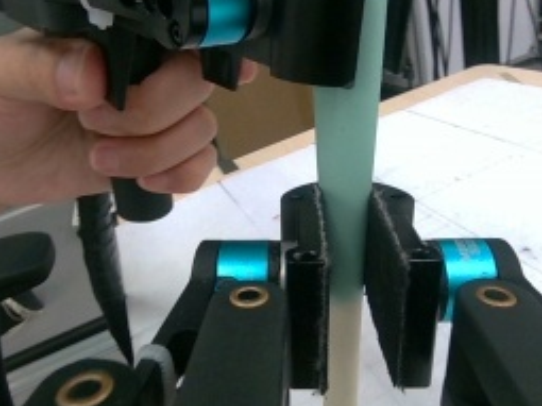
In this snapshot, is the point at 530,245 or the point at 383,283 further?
the point at 530,245

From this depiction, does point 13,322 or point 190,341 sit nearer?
point 190,341

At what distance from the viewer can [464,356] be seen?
0.07 metres

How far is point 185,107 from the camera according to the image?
17.7 cm

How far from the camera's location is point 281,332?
0.202ft

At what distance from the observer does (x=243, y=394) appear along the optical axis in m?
0.05

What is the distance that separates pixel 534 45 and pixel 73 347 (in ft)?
8.84

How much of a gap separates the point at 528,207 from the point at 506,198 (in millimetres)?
20

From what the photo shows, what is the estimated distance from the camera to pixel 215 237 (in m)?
0.43

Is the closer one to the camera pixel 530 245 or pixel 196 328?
pixel 196 328

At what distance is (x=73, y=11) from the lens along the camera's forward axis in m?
0.14

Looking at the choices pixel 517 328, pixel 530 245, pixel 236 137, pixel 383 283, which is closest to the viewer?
pixel 517 328

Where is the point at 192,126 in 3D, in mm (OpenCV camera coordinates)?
(-31, -30, 185)

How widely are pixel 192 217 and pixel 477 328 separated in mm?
425

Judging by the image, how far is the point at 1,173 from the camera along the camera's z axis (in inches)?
8.03

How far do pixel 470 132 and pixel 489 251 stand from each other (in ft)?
1.42

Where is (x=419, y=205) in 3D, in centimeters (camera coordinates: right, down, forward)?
(12.5, 0.2, 38.1)

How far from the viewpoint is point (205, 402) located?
0.05 meters

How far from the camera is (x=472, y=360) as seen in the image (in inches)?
2.46

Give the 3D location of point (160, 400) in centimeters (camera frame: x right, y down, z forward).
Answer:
(-1.5, 2.7, 6.3)

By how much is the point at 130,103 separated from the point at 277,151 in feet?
1.43

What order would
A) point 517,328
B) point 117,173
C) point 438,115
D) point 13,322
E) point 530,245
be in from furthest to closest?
point 13,322 > point 438,115 > point 530,245 > point 117,173 > point 517,328

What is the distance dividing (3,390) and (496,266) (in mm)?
468
